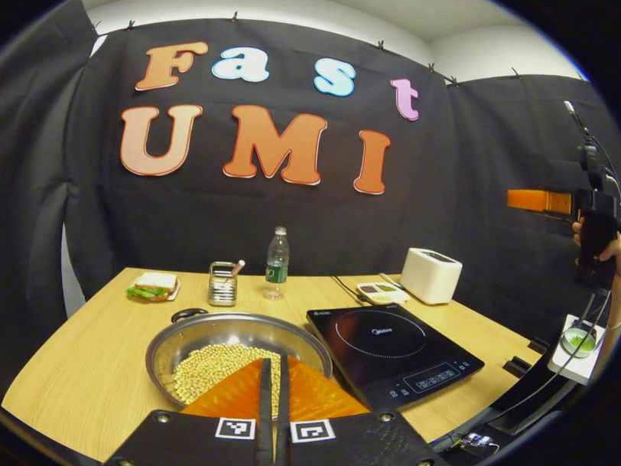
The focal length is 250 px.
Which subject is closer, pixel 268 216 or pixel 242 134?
pixel 242 134

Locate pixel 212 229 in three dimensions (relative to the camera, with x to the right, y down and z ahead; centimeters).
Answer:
(-37.6, -1.8, 88.6)

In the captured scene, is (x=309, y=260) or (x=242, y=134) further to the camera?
(x=309, y=260)

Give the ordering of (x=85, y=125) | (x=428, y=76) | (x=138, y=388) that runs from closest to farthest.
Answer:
1. (x=138, y=388)
2. (x=85, y=125)
3. (x=428, y=76)

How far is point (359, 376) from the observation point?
1.101 ft

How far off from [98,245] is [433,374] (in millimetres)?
1167

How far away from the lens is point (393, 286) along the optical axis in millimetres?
829

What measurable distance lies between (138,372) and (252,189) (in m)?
0.773

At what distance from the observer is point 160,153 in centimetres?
73.0

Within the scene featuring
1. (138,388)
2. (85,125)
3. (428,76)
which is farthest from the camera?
(428,76)

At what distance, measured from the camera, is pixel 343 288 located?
0.850 meters

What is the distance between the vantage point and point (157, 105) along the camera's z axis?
654mm

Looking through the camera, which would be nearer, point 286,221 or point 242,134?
point 242,134

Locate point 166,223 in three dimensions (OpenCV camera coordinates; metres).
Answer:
(-0.549, -0.043, 0.821)

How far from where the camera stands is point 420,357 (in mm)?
389

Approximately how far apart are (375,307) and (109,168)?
3.463 ft

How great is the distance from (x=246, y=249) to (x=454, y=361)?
32.69 inches

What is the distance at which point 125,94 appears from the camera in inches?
22.77

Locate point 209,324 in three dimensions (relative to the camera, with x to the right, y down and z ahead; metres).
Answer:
(-0.180, 0.192, 0.393)

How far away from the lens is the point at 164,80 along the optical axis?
62.4 cm

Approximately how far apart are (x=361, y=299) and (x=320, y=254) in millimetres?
354

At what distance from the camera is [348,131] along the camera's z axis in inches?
36.25

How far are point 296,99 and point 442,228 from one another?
100.1cm
